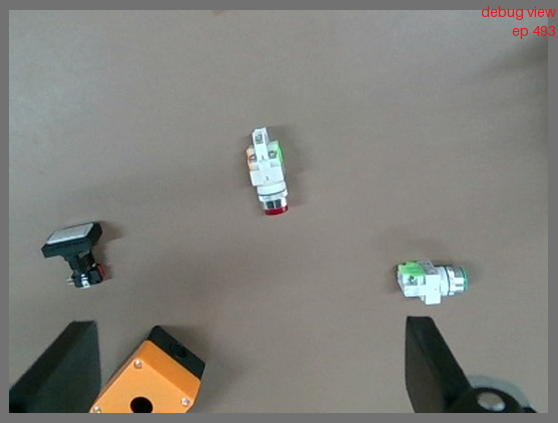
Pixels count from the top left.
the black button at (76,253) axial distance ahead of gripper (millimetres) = 335
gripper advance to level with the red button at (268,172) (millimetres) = 321
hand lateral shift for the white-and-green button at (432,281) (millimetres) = right 148
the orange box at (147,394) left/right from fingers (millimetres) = left 124
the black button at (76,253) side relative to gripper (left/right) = left
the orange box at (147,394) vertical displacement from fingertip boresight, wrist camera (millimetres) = down 214
